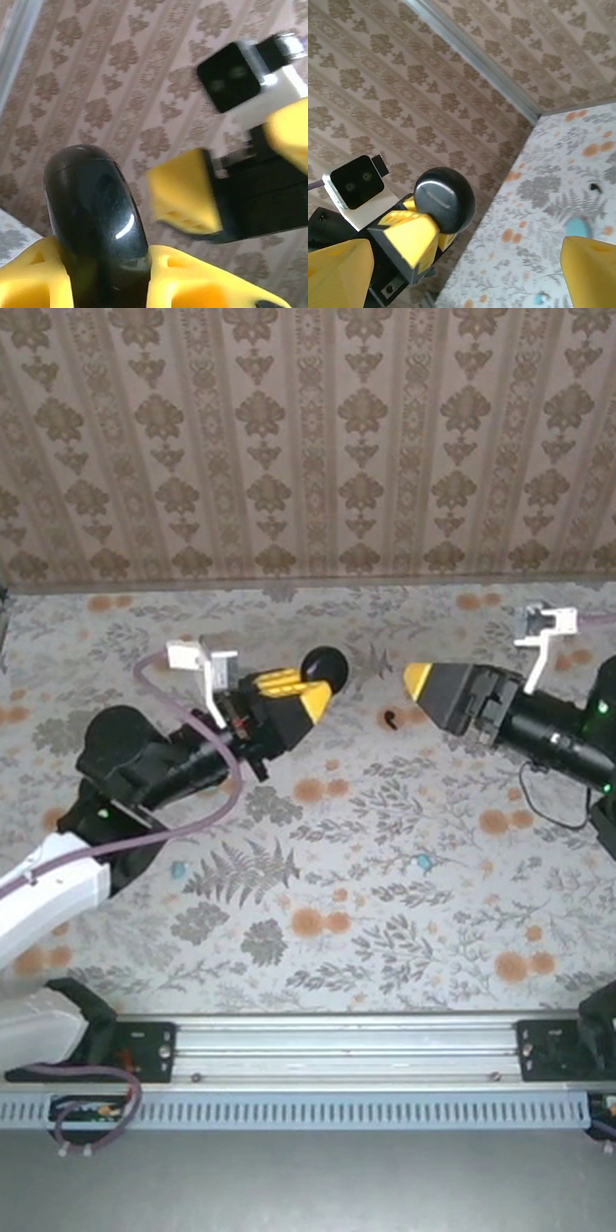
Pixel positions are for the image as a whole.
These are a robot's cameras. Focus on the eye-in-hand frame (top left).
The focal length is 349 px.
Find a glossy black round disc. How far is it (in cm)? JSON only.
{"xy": [95, 230], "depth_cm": 7.1}
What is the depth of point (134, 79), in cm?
73.6
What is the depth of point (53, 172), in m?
0.081
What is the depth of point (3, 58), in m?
0.818
